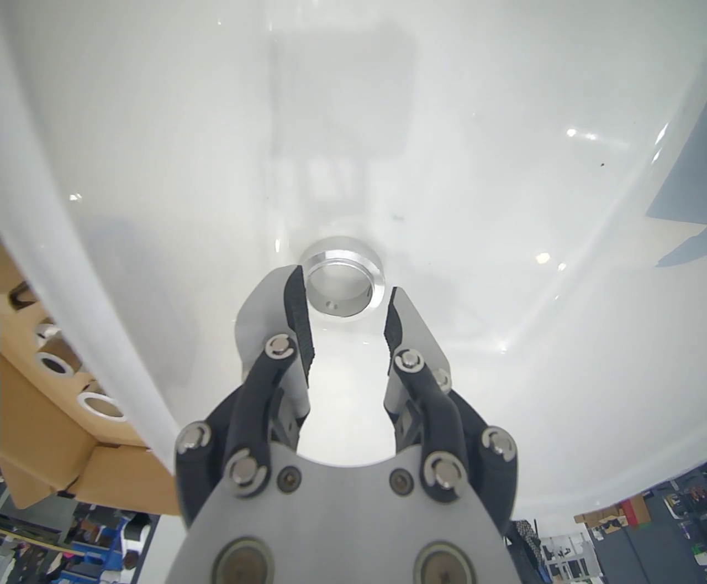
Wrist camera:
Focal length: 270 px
Estimate the distance from the camera to pixel (x=205, y=94). A rough figure will do. -> 10 centimeters.
Depth of pixel (x=169, y=25) from the viewer? A rough figure will do. -> 9 centimeters.
is pixel (x=392, y=189) closer than 20 centimeters to the camera -> Yes.
For the log: distance between pixel (x=595, y=214) and pixel (x=327, y=185)? A rough figure will do. -> 13 centimeters.
How far away does pixel (x=595, y=214) sit from the point where this was shot? A rough figure will do. -> 12 centimeters.
Tell me: pixel (x=204, y=308) or pixel (x=327, y=185), which is nearer the camera? -> Pixel (x=327, y=185).
Pixel (x=422, y=165) — depth? A rough figure will do. -> 11 centimeters.
